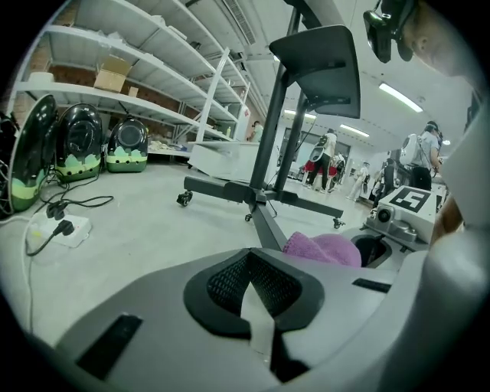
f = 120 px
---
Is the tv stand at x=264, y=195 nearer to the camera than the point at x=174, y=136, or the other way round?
The tv stand at x=264, y=195
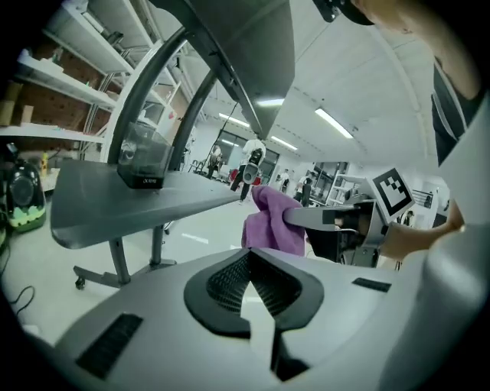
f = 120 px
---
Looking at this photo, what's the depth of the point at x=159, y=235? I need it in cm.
Around 42.3cm
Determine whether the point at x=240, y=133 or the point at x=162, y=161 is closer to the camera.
The point at x=162, y=161
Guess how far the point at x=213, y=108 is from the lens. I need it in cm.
Around 413.4cm
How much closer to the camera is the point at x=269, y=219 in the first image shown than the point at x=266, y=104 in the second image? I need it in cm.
31.9cm
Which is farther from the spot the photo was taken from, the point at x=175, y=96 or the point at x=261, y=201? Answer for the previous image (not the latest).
The point at x=175, y=96
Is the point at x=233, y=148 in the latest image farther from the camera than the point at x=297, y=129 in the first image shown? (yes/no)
Yes
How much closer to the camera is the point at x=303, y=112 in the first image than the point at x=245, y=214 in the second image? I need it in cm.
166.6cm
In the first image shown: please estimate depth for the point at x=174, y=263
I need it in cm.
Around 20.2cm
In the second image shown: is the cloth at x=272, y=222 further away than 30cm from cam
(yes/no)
No
